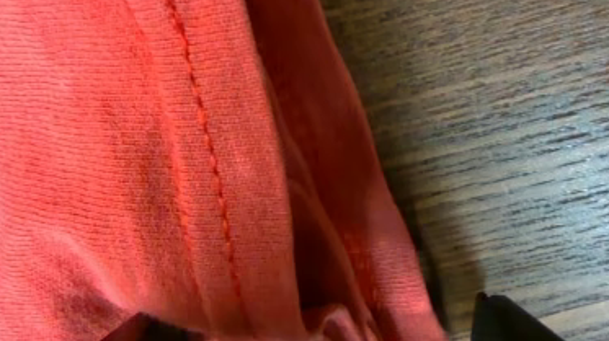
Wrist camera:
Side offset from my fingertips to the red fabric at (100, 159)? [meters] Answer in a sentence.
The side offset from the fingertips to the red fabric at (100, 159) works out to 0.035 m left.
I'm the arm. In my wrist camera, how far is the red fabric at (100, 159) above or below where I'm pointing? [meters] Answer in a sentence.
In gripper coordinates, the vertical delta from the gripper's pointing axis to the red fabric at (100, 159) is 0.034 m up.
depth from camera for the red fabric at (100, 159)
[meters] Answer in a sentence.
The camera's distance to the red fabric at (100, 159) comes out to 0.079 m.
